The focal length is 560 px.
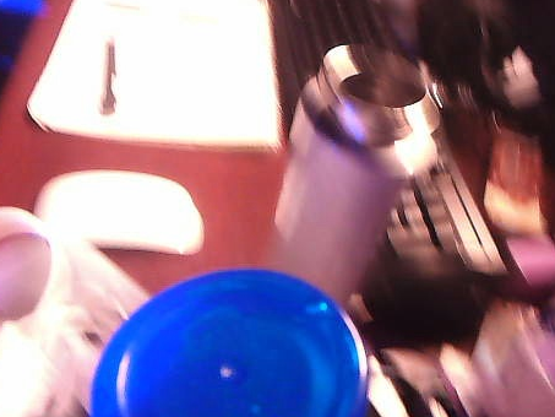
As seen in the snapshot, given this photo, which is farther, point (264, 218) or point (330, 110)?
point (264, 218)

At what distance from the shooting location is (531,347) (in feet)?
1.137

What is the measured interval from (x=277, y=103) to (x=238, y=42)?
11.9 cm

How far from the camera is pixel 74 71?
0.552 m

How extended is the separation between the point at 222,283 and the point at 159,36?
58.6cm

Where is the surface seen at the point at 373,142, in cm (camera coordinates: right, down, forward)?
(4.6, -3.1, 26.2)

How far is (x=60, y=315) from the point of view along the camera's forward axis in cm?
29.5

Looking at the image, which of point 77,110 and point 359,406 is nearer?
point 359,406

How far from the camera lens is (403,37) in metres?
0.675

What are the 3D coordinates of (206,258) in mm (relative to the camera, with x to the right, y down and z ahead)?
(-54, 38, 429)

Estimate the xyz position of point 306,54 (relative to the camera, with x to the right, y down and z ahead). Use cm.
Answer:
(3.4, -17.7, 63.3)

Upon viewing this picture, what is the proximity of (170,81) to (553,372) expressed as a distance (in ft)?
1.401

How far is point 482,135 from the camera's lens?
579 mm

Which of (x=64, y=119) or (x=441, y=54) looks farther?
(x=441, y=54)

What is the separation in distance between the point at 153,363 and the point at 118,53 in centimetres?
55.8

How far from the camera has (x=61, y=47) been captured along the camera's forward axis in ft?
1.889

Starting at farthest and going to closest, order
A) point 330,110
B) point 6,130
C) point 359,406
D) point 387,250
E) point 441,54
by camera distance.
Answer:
point 441,54 → point 6,130 → point 387,250 → point 330,110 → point 359,406

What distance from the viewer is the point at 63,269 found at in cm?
30.9

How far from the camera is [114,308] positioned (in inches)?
12.10

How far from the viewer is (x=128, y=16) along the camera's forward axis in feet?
2.097

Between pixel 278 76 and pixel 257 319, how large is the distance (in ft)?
1.803

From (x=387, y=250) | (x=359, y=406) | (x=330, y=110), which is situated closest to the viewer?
(x=359, y=406)
